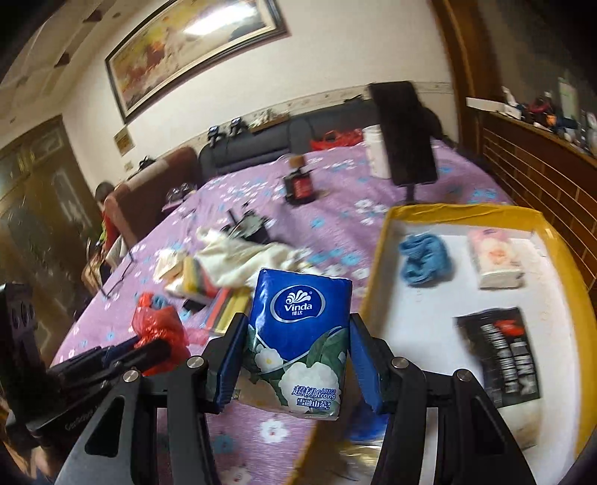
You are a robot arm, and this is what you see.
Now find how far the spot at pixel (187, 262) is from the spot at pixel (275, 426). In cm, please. About 24.8 cm apart.
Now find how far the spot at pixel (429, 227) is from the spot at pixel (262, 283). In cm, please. About 24.5 cm apart.
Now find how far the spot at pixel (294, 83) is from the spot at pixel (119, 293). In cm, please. About 174.6 cm apart.
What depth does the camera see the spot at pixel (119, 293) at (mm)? The spot at pixel (119, 293) sits about 392 mm away.
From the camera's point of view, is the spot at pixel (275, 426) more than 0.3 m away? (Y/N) N
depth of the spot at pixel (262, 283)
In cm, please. Around 12.1 cm.
